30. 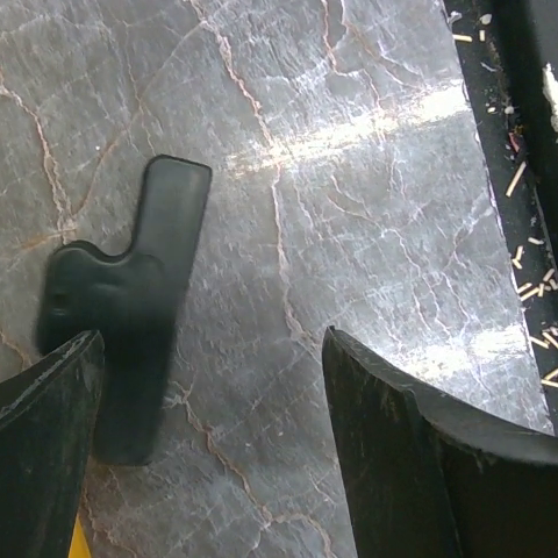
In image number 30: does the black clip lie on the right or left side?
left
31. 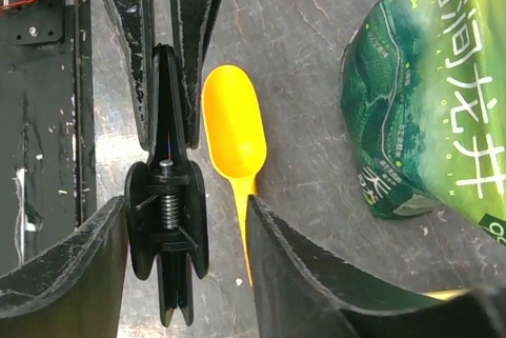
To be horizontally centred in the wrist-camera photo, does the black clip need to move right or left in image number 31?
right
